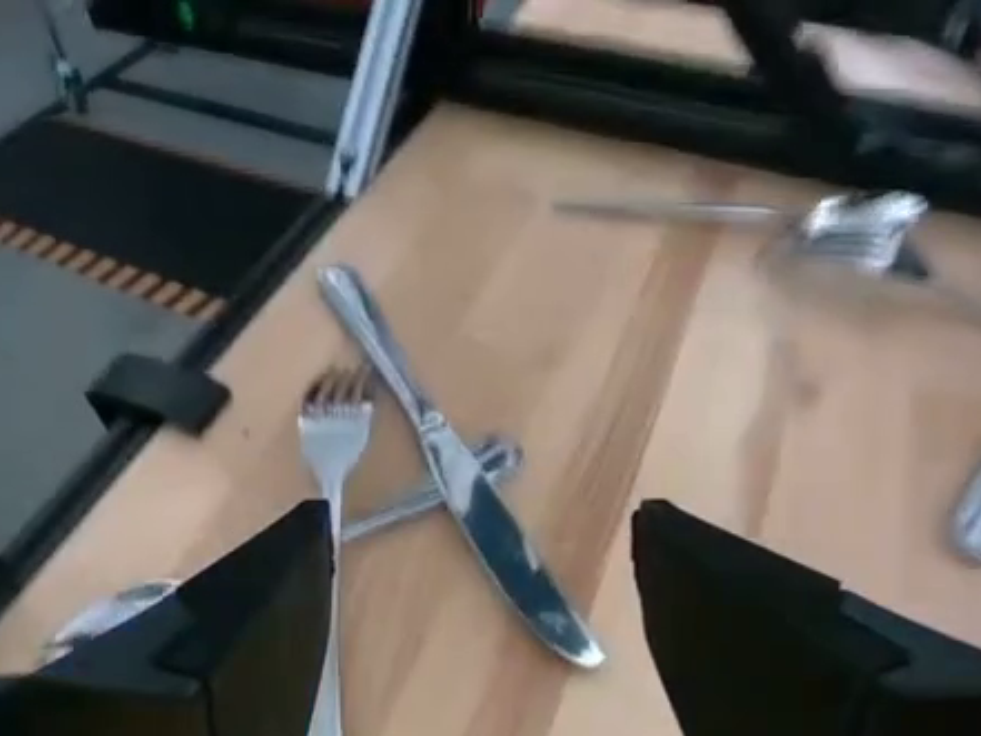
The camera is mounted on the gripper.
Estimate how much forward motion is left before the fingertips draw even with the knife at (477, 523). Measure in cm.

13.4 cm along the approach axis.

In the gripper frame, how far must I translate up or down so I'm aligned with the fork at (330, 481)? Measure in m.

Move 0.072 m down.

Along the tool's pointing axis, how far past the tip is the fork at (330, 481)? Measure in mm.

157 mm along the approach axis.

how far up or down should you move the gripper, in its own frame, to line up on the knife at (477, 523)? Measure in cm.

You'd move 7.7 cm down.

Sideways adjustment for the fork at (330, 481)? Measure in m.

0.044 m to the left or so.

